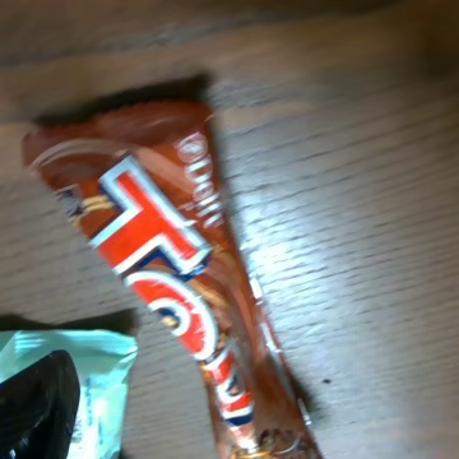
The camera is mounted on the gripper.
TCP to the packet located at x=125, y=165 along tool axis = 0.030 m
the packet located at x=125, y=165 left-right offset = 0.035 m to the left
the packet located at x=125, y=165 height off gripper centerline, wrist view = 0.042 m up
